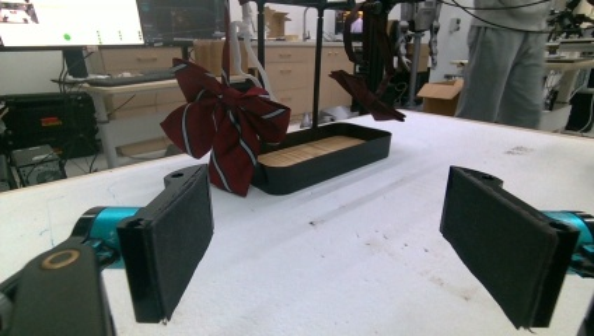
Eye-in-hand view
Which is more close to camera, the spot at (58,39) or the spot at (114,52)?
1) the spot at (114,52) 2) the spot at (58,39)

2

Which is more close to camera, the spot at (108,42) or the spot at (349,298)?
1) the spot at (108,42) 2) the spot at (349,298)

2

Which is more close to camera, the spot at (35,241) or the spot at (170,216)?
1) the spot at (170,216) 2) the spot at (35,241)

1

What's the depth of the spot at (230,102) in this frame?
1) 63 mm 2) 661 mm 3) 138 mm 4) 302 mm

4

